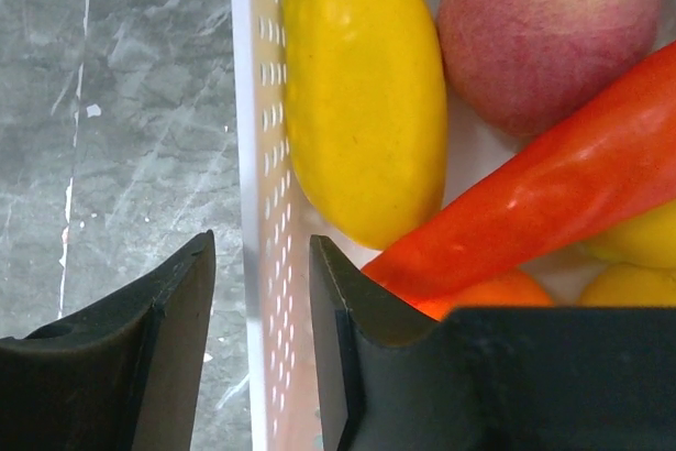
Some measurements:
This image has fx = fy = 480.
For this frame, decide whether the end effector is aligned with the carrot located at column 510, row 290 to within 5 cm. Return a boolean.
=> false
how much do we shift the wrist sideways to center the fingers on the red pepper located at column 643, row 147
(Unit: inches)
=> right by 4.3 in
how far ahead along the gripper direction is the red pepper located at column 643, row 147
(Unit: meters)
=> approximately 0.012 m
